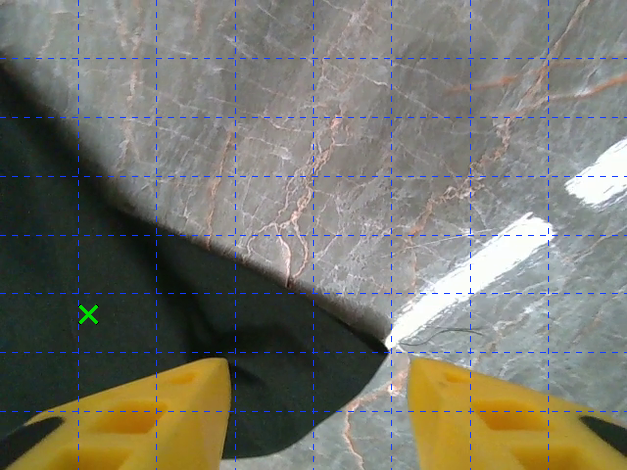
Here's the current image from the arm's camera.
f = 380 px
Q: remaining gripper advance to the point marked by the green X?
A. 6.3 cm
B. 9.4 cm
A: B
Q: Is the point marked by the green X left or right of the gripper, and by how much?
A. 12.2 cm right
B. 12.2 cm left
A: B
